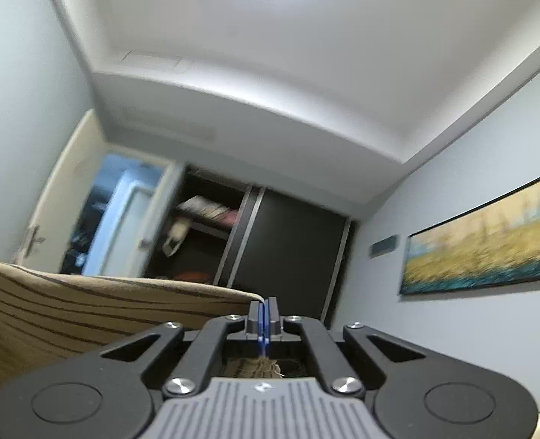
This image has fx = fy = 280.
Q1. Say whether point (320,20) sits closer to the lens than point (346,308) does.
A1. Yes.

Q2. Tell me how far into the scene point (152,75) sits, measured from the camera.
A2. 1.87 metres.

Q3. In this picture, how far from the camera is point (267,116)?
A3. 1.96 metres.

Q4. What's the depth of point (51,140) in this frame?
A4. 1.71 metres.

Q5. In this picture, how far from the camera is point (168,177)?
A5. 2.54 metres.

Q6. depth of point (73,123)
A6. 1.93 metres.

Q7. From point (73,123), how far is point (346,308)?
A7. 2.86 metres.

